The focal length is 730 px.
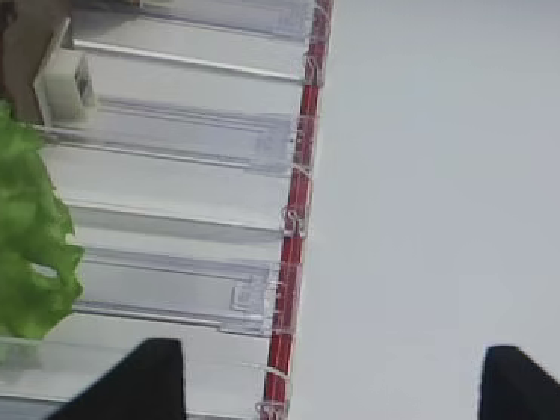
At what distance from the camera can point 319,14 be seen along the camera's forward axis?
0.509 m

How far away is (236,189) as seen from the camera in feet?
1.357

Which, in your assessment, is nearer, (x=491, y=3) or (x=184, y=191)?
(x=184, y=191)

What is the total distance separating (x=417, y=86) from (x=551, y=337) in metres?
0.187

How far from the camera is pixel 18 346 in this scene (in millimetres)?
327

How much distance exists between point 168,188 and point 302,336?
11.4cm

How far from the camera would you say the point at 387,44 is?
0.497 m

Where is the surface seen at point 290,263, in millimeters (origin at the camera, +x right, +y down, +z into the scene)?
(6, 28, 387)

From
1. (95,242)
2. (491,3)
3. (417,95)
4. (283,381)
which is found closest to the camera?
(283,381)

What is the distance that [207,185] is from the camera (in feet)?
1.358

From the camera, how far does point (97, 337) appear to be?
1.164 feet

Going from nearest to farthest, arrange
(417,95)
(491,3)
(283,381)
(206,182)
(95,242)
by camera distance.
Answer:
(283,381), (95,242), (206,182), (417,95), (491,3)

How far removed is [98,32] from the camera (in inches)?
18.89

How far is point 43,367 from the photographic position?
344 mm

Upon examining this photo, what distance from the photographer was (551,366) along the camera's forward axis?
0.362 meters

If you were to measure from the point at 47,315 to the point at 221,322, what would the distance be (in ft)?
0.269

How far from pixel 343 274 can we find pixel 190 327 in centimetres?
8.4

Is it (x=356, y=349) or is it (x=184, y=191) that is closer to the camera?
(x=356, y=349)

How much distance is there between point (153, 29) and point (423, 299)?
249 mm

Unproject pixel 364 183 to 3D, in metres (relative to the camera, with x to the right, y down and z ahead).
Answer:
(0.049, -0.015, 0.424)

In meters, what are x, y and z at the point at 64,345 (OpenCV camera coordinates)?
(-0.099, 0.063, 0.351)

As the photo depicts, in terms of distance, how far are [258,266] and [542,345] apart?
15.2 cm

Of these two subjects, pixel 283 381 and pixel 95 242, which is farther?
pixel 95 242
